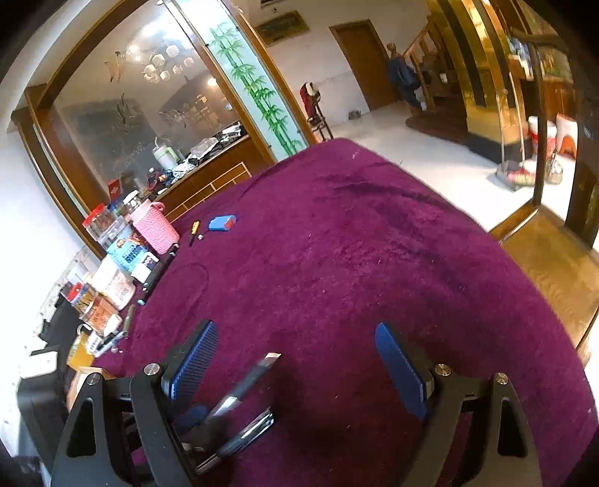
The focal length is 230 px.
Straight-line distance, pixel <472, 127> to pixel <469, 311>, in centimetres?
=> 212 centimeters
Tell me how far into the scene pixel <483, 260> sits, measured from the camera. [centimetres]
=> 14 centimeters
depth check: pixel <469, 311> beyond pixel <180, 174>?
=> no
